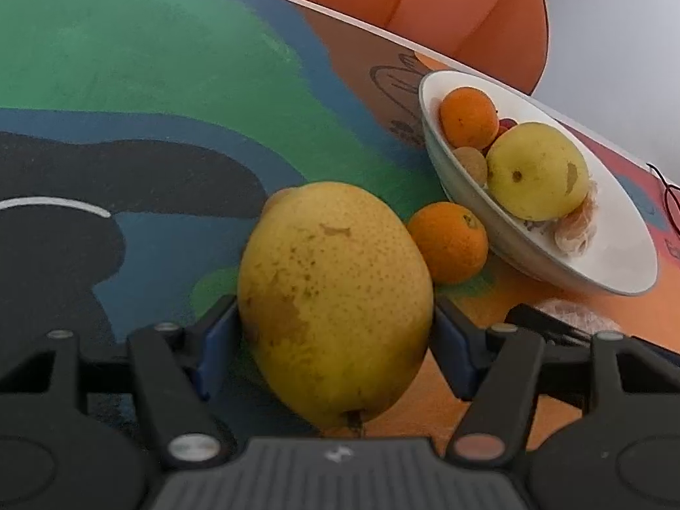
How wide do my fingers need to spread to hold the large yellow pear at (332, 295), in millimetres?
53mm

What's the camera's distance to the loose orange at (447, 241), in millimetres?
208mm

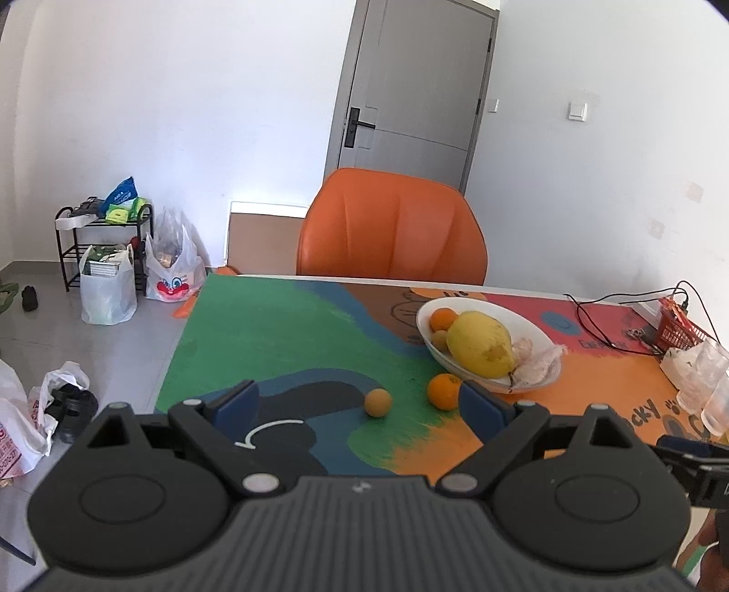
How wide do my fingers need to spread to hold the small tan round fruit at (377, 402), in millimetres?
27mm

What's the camera's distance to the table at (283, 328), in millimetres?
419mm

